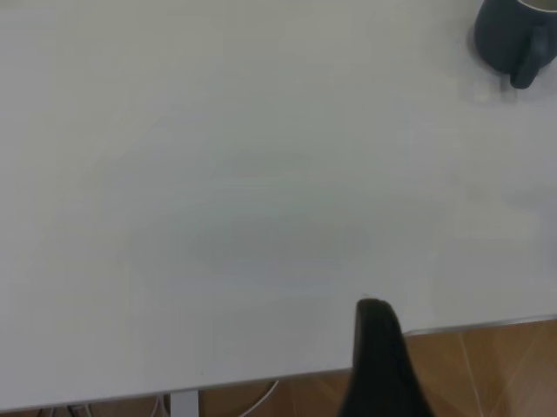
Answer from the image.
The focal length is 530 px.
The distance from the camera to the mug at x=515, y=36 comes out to 50.8 centimeters.
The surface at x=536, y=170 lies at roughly 52.8 centimeters from the camera.
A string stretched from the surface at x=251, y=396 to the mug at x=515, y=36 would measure 99.0 centimeters.
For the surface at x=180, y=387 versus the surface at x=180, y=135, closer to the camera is the surface at x=180, y=387.
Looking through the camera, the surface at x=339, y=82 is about 57.4 centimeters away.
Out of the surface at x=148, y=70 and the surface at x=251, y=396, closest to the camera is the surface at x=148, y=70.
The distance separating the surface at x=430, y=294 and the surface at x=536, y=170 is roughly 17.1 centimeters.
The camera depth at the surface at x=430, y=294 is 47.9 centimeters.
